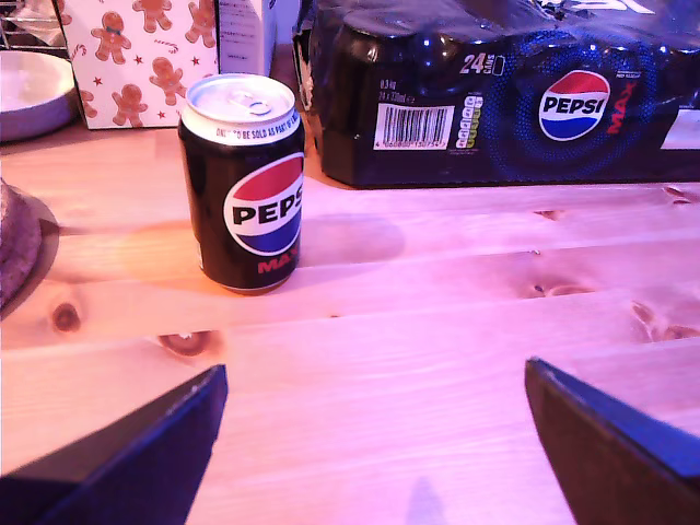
straight-line distance the grey dish near <27, 92> to pixel <105, 491> (centimeters): 48
the grey dish near <27, 92> depth (centimeters): 44
pixel <94, 216> camera range (centimeters): 34
